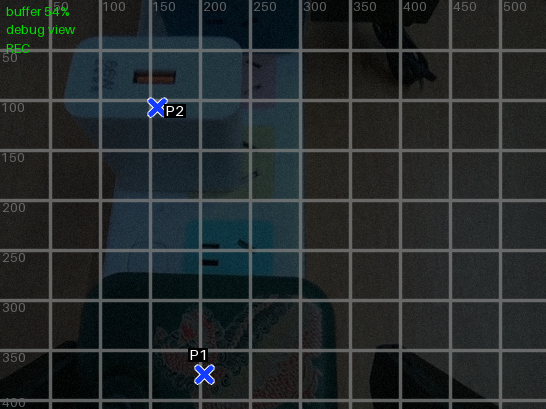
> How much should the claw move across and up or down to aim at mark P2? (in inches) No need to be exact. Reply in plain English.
1 inch left and 2 inches up.
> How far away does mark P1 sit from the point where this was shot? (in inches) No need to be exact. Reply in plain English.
About 3 inches from the camera.
